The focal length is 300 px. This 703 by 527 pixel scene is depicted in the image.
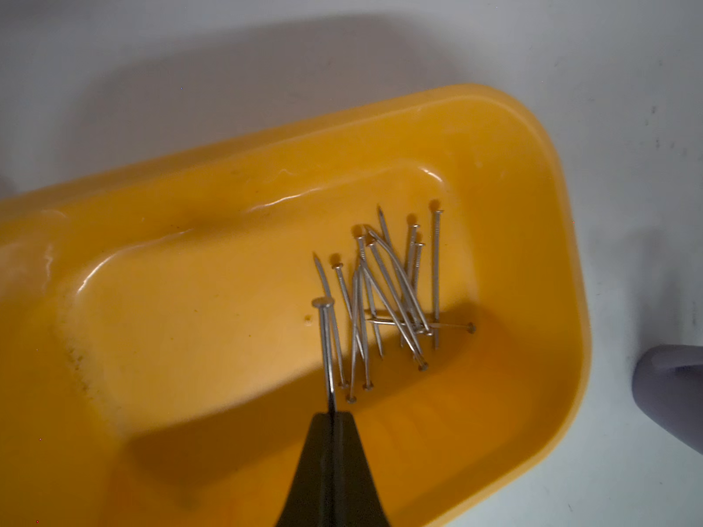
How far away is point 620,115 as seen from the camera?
0.23 metres

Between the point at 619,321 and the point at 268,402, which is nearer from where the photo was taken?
the point at 268,402

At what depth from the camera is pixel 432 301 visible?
191 mm

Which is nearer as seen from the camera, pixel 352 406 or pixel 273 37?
pixel 273 37

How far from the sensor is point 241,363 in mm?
160

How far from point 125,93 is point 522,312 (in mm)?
228

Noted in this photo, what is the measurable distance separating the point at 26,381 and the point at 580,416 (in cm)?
34.2

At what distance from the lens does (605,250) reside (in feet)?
0.77

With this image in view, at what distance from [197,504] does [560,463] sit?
262 millimetres

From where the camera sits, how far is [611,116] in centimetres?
22.6

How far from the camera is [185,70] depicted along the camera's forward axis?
142 millimetres

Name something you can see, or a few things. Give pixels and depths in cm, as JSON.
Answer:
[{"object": "yellow storage box", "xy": [569, 296], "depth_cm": 14.2}, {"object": "single nail", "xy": [326, 347], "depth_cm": 17.2}]

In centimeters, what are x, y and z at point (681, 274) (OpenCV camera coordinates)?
(28.0, 0.8, 26.3)

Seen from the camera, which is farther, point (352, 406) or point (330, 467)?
point (352, 406)

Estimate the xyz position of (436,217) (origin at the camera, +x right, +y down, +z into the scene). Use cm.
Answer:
(5.2, -2.7, 18.3)

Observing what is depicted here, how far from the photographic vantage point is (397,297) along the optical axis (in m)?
0.18

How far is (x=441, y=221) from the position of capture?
0.613ft

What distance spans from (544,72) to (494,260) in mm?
133
